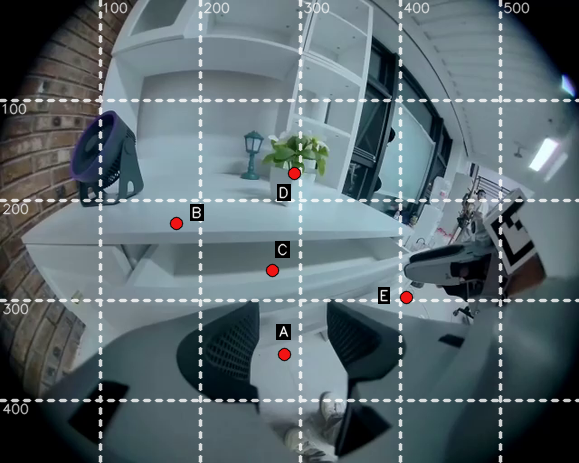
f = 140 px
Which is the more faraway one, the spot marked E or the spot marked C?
The spot marked E

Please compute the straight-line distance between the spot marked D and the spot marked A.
82.6 centimetres

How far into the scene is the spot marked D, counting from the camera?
21.2 centimetres

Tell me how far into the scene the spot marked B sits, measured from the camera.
13.8 centimetres

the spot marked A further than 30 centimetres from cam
Yes

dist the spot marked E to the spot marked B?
174.0 centimetres

